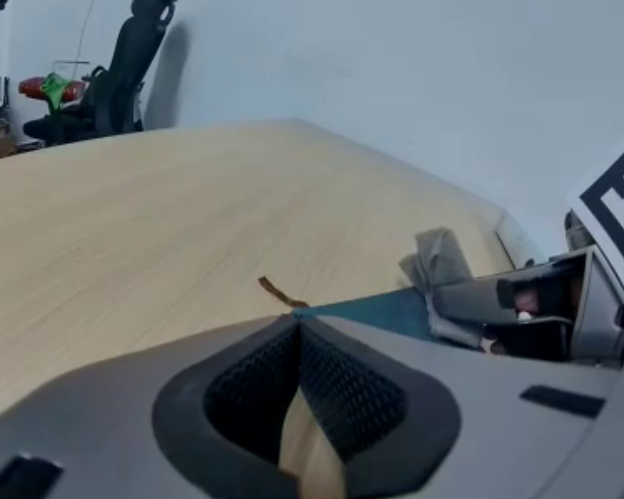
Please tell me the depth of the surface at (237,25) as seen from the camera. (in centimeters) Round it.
Around 81 centimeters.
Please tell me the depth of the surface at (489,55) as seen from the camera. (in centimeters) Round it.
Around 59 centimeters.
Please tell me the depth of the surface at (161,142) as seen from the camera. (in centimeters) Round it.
Around 35 centimeters.
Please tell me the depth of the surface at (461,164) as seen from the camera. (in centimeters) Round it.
Around 79 centimeters.
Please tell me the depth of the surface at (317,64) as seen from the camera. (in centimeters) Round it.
Around 80 centimeters.
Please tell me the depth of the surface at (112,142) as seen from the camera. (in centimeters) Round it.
Around 30 centimeters.
